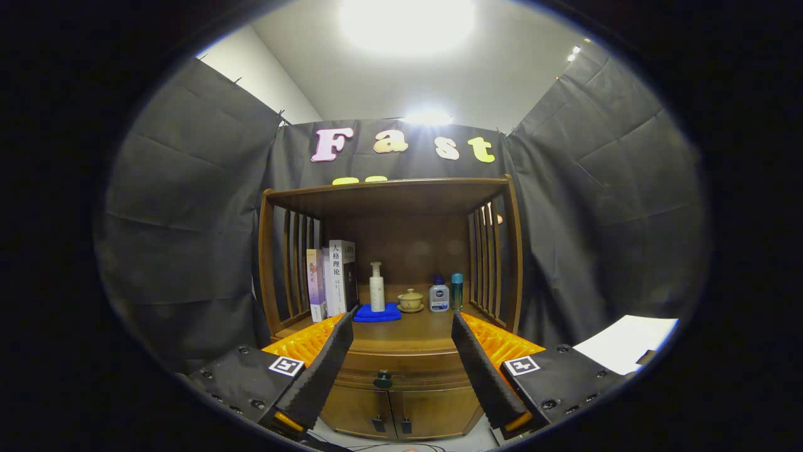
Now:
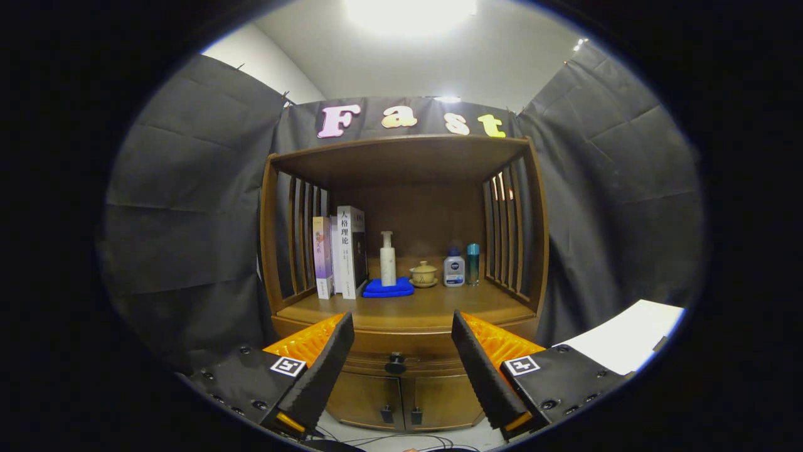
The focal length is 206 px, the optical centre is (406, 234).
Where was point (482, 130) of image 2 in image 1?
[472, 154]
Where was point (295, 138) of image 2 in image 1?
[289, 161]
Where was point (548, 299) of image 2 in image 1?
[535, 318]
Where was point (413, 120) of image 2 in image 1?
[404, 145]
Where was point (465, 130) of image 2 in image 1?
[455, 155]
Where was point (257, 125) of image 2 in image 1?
[252, 145]
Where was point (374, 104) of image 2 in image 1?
[366, 127]
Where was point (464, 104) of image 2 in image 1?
[455, 127]
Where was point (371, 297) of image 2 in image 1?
[361, 322]
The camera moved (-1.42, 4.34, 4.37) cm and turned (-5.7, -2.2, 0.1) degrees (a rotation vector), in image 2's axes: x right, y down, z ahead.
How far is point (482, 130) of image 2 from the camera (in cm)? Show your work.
In image 1: (472, 154)
Lens distortion: too large to triangulate
Depth ≈ 134.3 cm
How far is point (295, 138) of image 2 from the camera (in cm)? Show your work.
In image 1: (289, 161)
Lens distortion: too large to triangulate
Depth ≈ 108.1 cm
